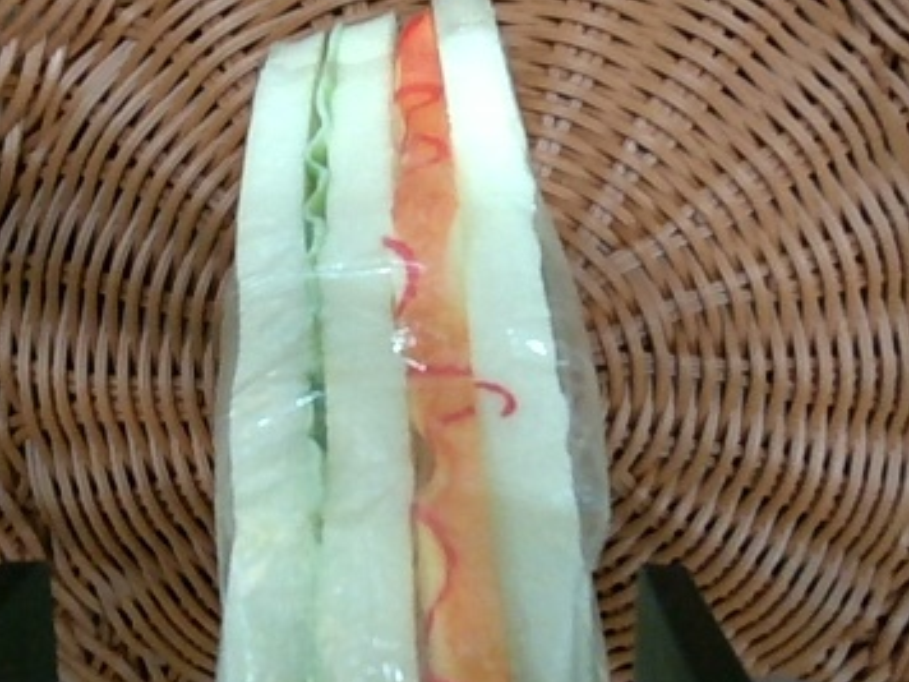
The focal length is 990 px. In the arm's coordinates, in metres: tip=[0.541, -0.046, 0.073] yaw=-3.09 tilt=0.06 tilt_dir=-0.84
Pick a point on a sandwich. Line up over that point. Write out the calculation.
Sandwich: at (407, 455)
Spot straight below the gripper: (352, 580)
Error right in the image ≈ 0.011 m
Error up in the image ≈ 0.030 m
Image right, in the arm's axes = (cos(yaw), sin(yaw)) = (cos(-3.09), sin(-3.09)) = (-0.999, -0.052)
Image up, in the arm's axes = (-sin(yaw), cos(yaw)) = (0.052, -0.999)
Move = error right * image right + error up * image up = 0.011 * (-0.999, -0.052) + 0.030 * (0.052, -0.999) = (-0.009, -0.031) m
Target = tip + move = (0.541, -0.046) + (-0.009, -0.031) = (0.532, -0.077) m
Length of the move = sqrt((-0.009)^2 + (-0.031)^2) = 0.032 m
Already lined up (within 0.02 m)? 0.032 >= 0.02, so no
